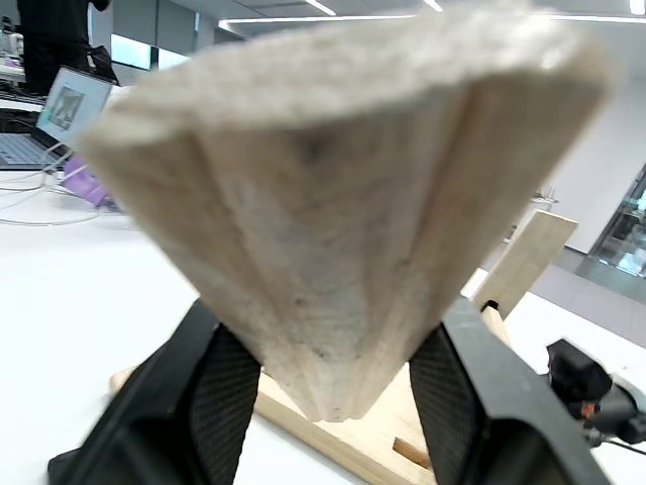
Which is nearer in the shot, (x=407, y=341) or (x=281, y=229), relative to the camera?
(x=281, y=229)

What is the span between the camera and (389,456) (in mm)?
250

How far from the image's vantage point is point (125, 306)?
1.212ft

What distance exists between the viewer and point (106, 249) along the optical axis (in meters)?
0.476

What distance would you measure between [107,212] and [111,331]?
374mm

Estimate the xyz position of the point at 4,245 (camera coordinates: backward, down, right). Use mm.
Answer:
(-420, -27, -453)

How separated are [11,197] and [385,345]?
779mm

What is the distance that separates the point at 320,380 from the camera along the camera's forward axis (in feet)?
0.263

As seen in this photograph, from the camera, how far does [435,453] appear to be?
0.070 m

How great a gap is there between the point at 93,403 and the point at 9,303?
0.600 feet

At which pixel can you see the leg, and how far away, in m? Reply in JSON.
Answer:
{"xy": [333, 232], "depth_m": 0.044}

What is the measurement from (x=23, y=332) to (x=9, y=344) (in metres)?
0.017

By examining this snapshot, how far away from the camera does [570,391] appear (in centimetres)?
25.7

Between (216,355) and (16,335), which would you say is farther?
(16,335)

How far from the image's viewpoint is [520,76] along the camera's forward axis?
34 millimetres

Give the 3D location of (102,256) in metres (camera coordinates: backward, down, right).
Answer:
(-0.456, -0.012, -0.337)

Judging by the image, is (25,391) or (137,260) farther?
(137,260)

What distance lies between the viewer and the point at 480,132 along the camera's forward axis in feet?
0.123
